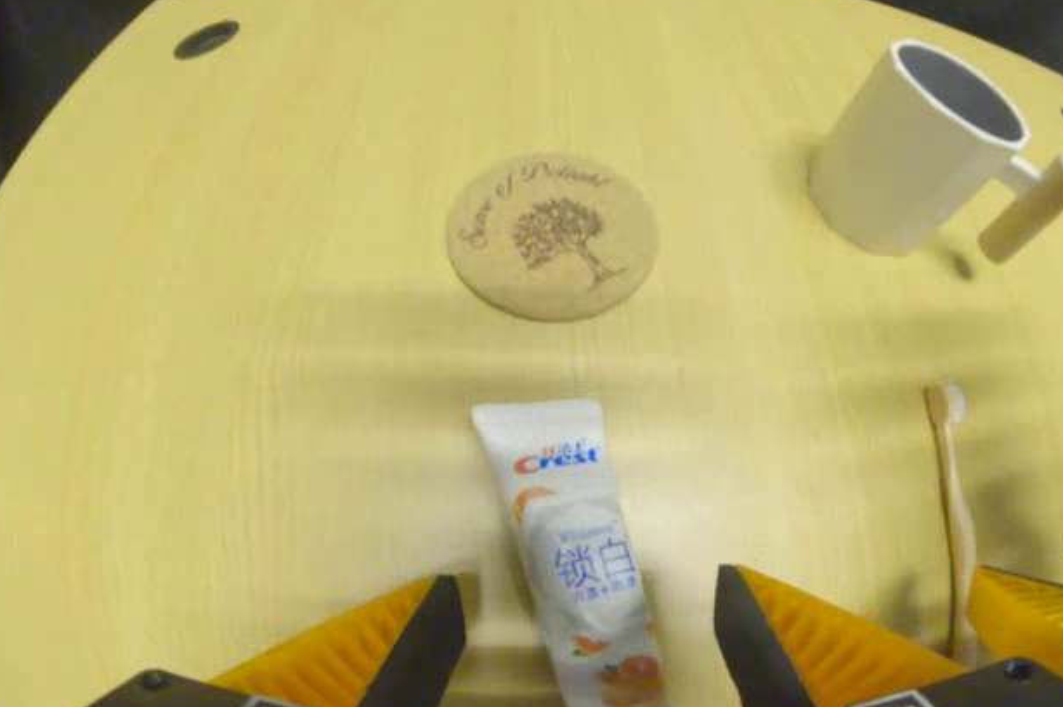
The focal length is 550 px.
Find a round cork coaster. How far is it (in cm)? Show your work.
Position in the image: (554, 227)
Edges: (448, 236), (656, 236)
Apparent span = 656 − 448 = 208 px
Real span ≈ 9.3 cm
Distance from the camera = focal length × real span ÷ apparent span = 550 × 9.3 ÷ 208 = 24.6 cm
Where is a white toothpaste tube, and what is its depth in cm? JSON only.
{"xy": [599, 674], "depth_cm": 13.9}
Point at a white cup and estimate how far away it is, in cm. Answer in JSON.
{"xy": [930, 132], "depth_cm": 19.1}
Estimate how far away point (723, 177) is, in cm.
27.6
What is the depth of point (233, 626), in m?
0.15
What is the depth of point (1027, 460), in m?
0.22
